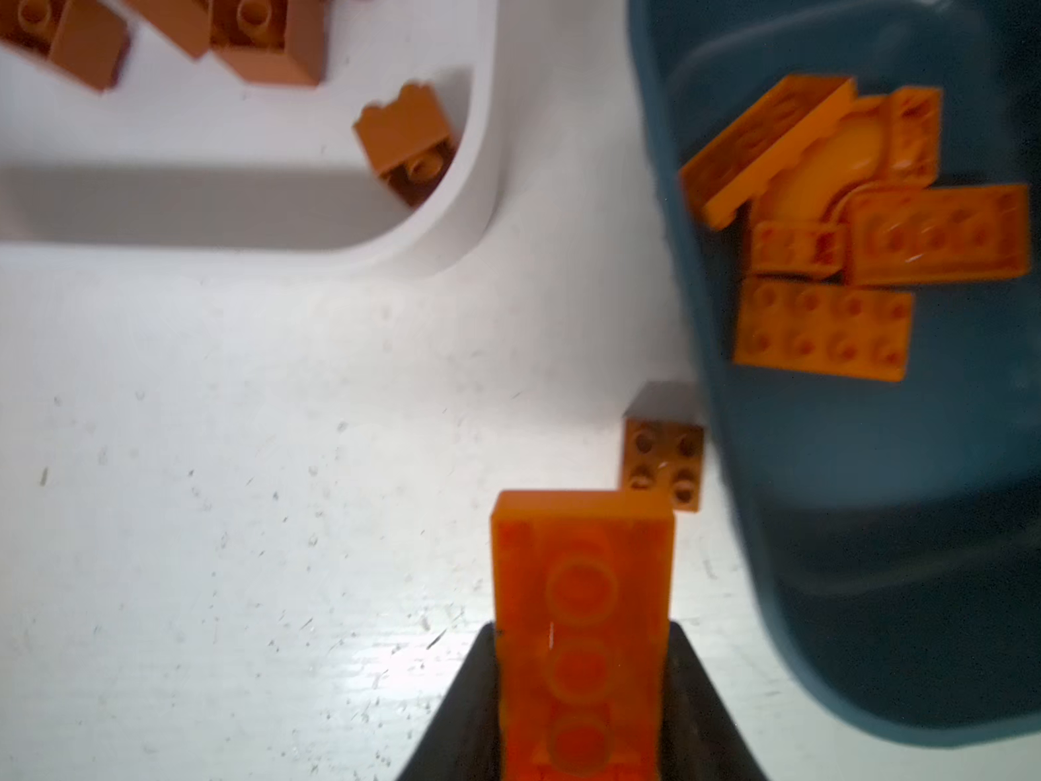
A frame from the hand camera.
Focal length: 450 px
The longest measurement of the orange lego at (823, 328) is around 2.5 inches.
